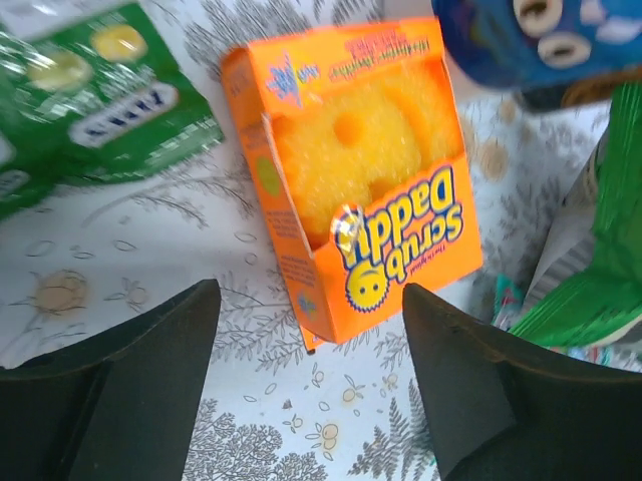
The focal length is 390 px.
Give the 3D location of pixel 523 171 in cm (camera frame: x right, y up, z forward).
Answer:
(16.0, 5.5, 29.7)

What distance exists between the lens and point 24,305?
0.515 ft

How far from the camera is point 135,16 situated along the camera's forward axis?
0.15 m

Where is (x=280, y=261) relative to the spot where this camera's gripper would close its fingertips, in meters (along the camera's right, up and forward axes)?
(-0.015, 0.009, 0.052)

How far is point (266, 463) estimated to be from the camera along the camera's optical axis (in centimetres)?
21.7

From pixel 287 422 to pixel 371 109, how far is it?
17.2cm

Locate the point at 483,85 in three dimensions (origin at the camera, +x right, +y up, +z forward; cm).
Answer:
(8.3, 7.8, 19.2)

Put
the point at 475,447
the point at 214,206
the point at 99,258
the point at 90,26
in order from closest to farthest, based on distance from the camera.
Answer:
the point at 475,447
the point at 90,26
the point at 99,258
the point at 214,206

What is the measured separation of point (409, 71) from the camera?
18.4cm

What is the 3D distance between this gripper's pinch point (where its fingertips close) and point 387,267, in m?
0.06

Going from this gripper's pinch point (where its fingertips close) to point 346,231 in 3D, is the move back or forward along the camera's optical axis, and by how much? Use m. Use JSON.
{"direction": "forward", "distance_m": 0.027}

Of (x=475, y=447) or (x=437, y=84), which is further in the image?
(x=437, y=84)

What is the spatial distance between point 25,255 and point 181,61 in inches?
4.12

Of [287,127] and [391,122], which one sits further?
[391,122]

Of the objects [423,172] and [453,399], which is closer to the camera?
[453,399]

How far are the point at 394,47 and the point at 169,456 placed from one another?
18.0 cm

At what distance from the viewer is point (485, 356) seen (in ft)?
0.27

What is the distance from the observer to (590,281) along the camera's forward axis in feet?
0.80

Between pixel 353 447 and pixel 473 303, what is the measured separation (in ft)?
0.43

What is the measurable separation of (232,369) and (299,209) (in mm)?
93

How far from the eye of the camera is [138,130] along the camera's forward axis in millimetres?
162

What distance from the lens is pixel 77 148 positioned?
149 millimetres

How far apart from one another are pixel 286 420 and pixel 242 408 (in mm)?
29

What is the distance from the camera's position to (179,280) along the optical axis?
18.5 cm

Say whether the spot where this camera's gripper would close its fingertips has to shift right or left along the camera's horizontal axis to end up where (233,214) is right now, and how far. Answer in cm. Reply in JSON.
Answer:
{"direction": "left", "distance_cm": 3.8}

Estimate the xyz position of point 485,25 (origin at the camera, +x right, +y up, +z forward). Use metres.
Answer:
(0.073, 0.093, 0.165)

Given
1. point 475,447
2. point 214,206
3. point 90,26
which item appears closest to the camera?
point 475,447
